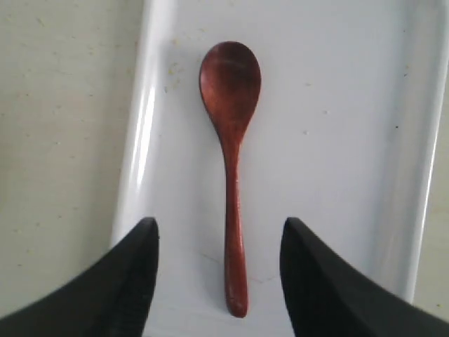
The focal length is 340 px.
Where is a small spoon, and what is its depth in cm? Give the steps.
Position in the image: (233, 175)
Endpoints: (230, 41), (230, 312)
Span in pixels = 312 - 41 = 271 px
Physical span ≈ 18.2 cm
Depth = focal length × physical span / span in pixels = 340 × 18.2 / 271 = 22.8 cm
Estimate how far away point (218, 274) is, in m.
0.24
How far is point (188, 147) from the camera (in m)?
0.25
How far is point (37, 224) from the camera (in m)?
0.26
